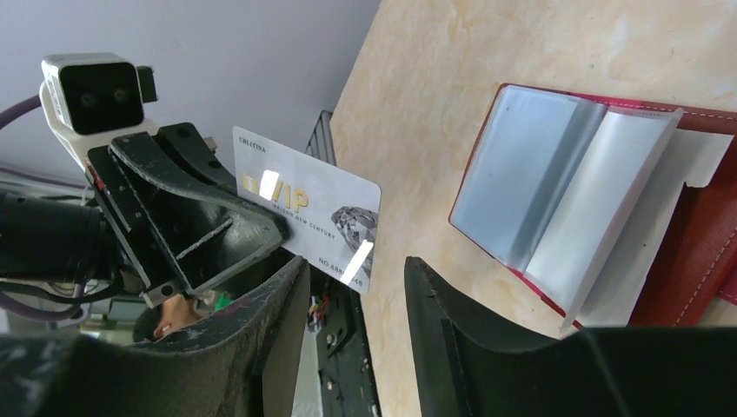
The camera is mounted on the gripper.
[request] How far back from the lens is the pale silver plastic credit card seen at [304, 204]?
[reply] 165 mm
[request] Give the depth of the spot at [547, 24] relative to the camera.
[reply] 230 mm
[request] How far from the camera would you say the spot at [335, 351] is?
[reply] 421 mm
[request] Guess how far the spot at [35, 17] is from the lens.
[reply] 477 mm
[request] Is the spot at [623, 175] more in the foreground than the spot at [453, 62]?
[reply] yes
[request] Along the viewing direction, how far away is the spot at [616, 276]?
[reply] 156 mm
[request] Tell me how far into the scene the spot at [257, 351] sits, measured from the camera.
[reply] 78 mm
